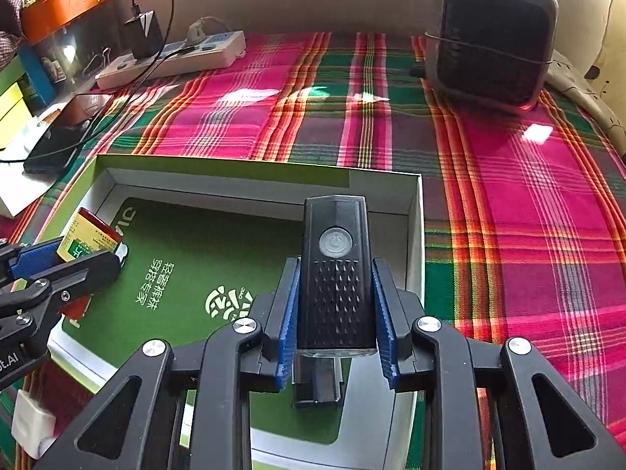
* **the black rectangular remote real width:** 26 mm
* **nearer to lens (the black rectangular remote / the plaid cloth at pixel column 543, row 244):** the black rectangular remote
